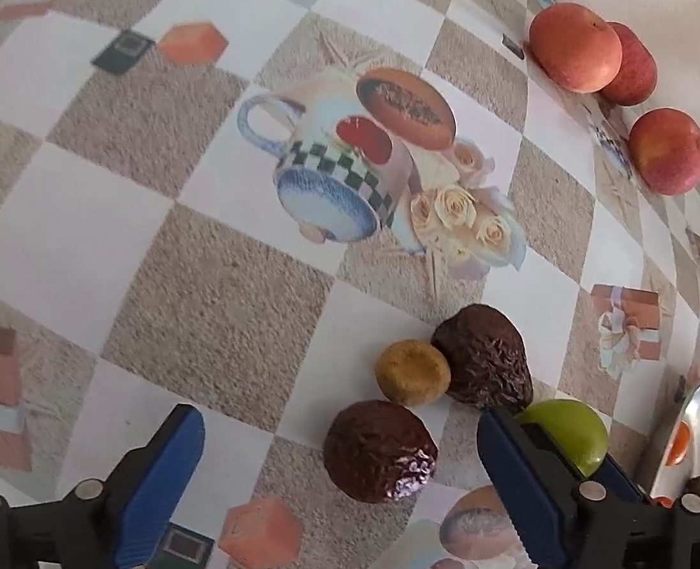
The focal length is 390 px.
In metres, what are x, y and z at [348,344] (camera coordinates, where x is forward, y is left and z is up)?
(0.144, 0.001, -0.022)

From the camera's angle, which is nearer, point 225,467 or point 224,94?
point 225,467

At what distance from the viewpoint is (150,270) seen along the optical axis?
123mm

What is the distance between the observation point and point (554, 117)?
0.706 ft

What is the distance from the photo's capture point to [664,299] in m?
0.234

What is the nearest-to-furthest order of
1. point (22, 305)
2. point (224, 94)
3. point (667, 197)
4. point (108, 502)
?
point (108, 502) < point (22, 305) < point (224, 94) < point (667, 197)

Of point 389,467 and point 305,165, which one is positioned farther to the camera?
point 305,165

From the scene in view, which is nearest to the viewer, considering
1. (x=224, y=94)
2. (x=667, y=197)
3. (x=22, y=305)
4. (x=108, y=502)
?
(x=108, y=502)

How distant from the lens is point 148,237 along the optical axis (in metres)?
0.124

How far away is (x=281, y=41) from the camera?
15.6 cm

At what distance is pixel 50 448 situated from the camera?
3.80 inches

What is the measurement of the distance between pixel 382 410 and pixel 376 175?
0.315 ft

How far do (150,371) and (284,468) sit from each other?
0.058 meters

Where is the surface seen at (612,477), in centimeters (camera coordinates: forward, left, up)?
(14.4, -13.1, -9.3)

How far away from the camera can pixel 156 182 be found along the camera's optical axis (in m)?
0.128

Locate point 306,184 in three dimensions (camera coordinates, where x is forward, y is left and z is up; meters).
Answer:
(0.150, 0.017, 0.039)

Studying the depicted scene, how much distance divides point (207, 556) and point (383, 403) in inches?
3.39

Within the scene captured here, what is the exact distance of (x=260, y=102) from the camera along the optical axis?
0.484 ft

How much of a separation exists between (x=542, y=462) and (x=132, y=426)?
124mm

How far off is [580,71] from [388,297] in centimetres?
22.0

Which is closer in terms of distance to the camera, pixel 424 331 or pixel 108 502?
pixel 108 502

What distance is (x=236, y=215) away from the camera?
0.137 meters

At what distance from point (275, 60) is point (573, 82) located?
211 mm
